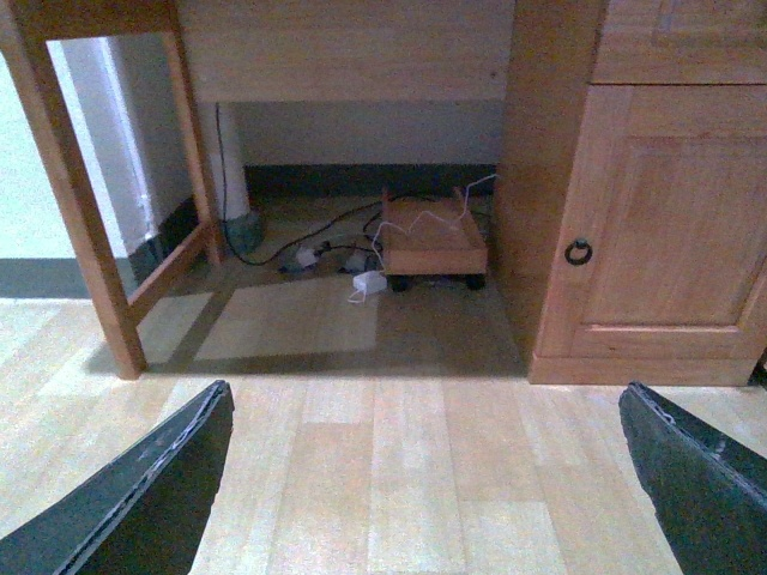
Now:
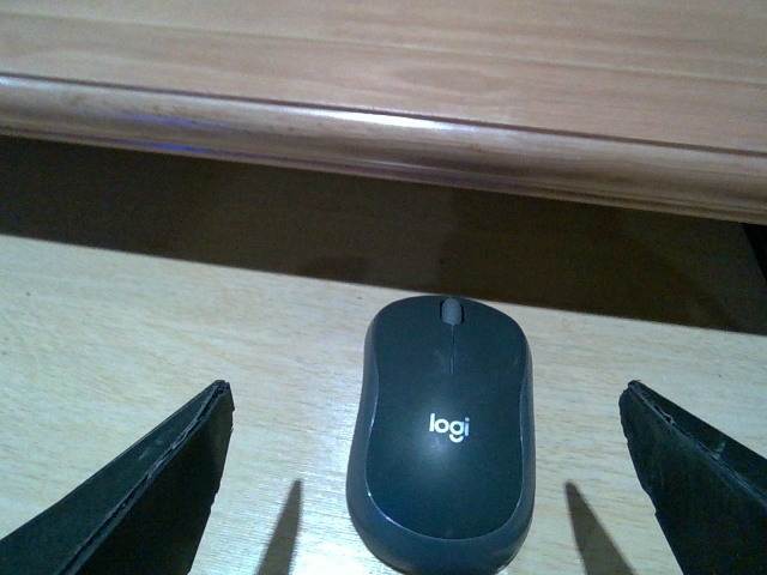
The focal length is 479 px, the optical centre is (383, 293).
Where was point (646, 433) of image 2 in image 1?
on the gripper
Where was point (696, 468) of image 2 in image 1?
on the gripper
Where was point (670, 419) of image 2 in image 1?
on the gripper
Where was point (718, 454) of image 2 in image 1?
on the gripper
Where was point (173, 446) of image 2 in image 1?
on the gripper
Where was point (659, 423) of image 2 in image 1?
on the gripper
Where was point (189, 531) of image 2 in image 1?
on the gripper
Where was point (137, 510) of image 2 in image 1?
on the gripper
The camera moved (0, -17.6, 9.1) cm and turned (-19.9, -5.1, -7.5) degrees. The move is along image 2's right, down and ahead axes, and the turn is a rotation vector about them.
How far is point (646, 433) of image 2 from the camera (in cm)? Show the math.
In image 1: it moves with the camera, so can't triangulate
Depth ≈ 9.2 cm
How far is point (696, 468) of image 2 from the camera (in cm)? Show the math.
In image 1: it moves with the camera, so can't triangulate
Depth ≈ 7.9 cm
